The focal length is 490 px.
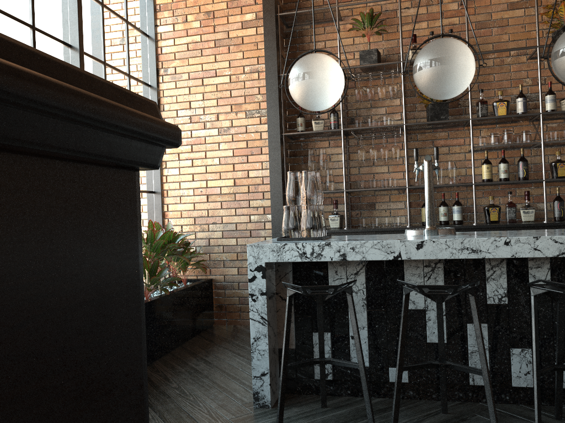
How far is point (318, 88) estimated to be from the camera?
2804 mm

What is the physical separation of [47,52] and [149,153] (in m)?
3.64

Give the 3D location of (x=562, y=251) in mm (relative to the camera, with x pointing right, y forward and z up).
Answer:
(1332, 2328, -193)

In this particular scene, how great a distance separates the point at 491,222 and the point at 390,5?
2312 millimetres

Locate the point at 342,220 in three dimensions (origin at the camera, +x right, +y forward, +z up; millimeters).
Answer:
(574, 4694, -87)

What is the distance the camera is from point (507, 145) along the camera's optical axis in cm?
423

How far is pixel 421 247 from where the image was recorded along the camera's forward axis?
2.48 m

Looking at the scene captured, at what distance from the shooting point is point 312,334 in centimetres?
283

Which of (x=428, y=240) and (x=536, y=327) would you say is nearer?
(x=536, y=327)

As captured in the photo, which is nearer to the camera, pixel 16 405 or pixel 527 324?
pixel 16 405

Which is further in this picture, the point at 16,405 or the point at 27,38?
the point at 27,38

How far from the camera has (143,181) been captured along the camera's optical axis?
186 inches

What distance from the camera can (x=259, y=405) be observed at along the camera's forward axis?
106 inches

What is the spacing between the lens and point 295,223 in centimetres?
290

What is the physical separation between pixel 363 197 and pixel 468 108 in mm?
1292

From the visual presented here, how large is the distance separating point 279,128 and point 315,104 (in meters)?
1.78

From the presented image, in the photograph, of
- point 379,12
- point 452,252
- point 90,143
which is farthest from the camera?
point 379,12

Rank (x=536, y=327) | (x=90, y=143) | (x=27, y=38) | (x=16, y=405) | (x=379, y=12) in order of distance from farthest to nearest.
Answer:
(x=379, y=12) > (x=27, y=38) > (x=536, y=327) > (x=90, y=143) > (x=16, y=405)

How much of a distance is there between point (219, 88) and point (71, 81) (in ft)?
15.3

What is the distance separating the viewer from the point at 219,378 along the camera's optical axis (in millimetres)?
3208

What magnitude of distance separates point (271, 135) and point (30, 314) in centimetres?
444

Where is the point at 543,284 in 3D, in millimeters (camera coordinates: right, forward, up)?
(1360, 2553, -381)

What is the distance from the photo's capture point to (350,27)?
4890mm
